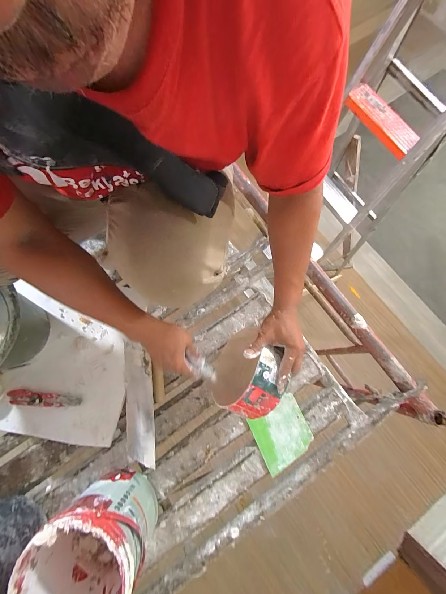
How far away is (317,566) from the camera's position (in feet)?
5.515

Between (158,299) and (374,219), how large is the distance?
130.7 centimetres

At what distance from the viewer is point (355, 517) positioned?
1.785m

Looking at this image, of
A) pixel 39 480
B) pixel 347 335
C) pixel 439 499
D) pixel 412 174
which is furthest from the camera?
pixel 439 499

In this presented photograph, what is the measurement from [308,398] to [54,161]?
630 millimetres

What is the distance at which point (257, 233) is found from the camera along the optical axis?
809 millimetres

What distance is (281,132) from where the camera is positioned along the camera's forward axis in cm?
24.4

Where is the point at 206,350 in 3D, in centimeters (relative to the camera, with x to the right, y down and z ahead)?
(-4.1, 13.8, 62.9)

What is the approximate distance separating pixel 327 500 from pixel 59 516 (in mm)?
2147

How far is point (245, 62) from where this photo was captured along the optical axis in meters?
0.183

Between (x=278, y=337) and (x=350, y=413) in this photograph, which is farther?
(x=350, y=413)

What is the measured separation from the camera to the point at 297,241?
0.432m

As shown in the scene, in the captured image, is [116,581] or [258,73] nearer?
[258,73]

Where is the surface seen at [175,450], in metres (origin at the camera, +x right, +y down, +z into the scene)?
(-0.111, 0.358, 0.573)

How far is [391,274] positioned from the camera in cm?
223.2

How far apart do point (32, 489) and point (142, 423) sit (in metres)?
0.298

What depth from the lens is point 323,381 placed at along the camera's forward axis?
0.602 meters

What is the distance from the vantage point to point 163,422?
58.6 cm

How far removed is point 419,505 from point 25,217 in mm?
2722

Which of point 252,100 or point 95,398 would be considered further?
point 95,398

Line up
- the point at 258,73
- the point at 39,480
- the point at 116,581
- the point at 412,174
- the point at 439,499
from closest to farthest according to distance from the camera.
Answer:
the point at 258,73, the point at 116,581, the point at 39,480, the point at 412,174, the point at 439,499

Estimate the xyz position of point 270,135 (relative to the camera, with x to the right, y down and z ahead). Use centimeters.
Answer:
(4.7, -16.0, 24.4)

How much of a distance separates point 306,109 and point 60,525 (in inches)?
25.19
